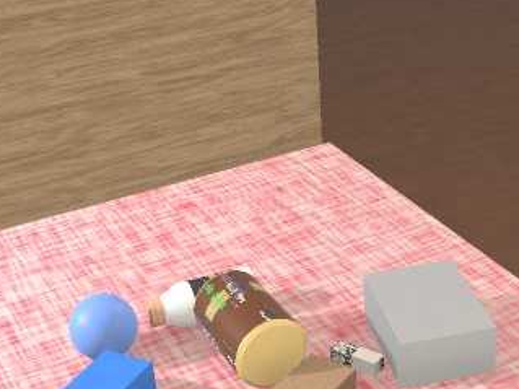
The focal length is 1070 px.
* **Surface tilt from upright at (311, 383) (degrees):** 90
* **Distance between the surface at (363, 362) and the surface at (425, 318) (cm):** 7.3
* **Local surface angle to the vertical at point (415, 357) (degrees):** 0
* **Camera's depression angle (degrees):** 27
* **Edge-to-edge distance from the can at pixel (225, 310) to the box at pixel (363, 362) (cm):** 3.0
